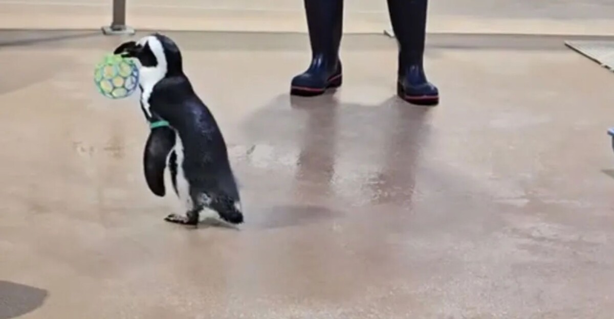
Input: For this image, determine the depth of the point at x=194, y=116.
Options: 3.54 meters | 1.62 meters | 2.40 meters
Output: 3.54 meters
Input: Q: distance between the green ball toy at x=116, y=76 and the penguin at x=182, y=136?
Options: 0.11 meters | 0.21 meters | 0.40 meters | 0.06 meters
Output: 0.21 meters
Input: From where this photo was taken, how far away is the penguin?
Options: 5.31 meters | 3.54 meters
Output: 3.54 meters
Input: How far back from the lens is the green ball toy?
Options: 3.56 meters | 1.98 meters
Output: 3.56 meters
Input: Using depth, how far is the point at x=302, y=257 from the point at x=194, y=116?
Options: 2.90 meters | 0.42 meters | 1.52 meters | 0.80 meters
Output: 0.42 meters
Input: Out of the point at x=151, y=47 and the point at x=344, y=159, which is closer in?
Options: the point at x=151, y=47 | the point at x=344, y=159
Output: the point at x=151, y=47
